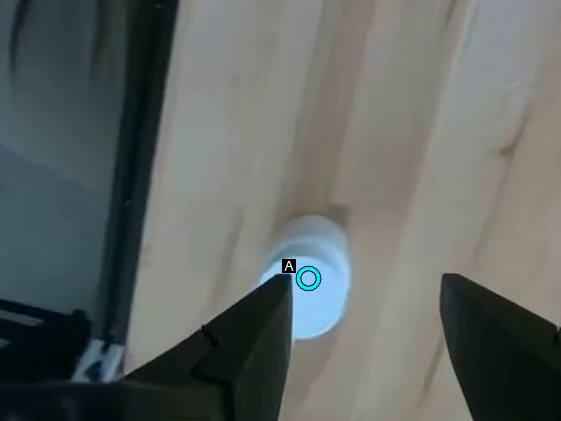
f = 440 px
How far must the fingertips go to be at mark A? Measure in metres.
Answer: 0.063 meters
